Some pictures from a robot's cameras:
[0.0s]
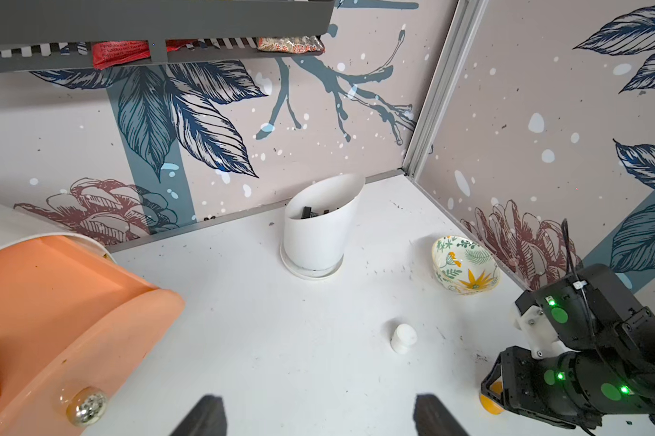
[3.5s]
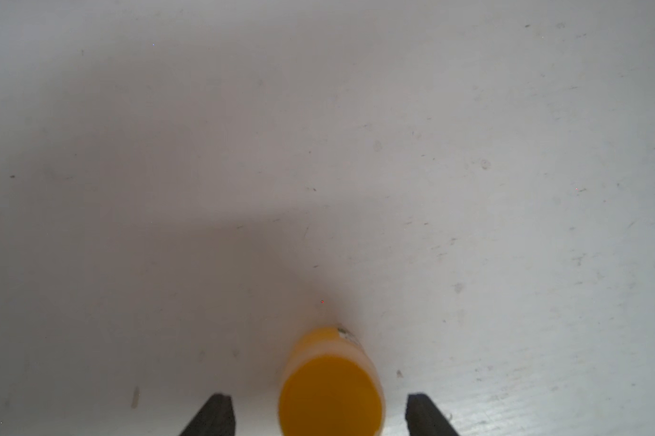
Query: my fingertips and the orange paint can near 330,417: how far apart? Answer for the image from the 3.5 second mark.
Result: about 0.004 meters
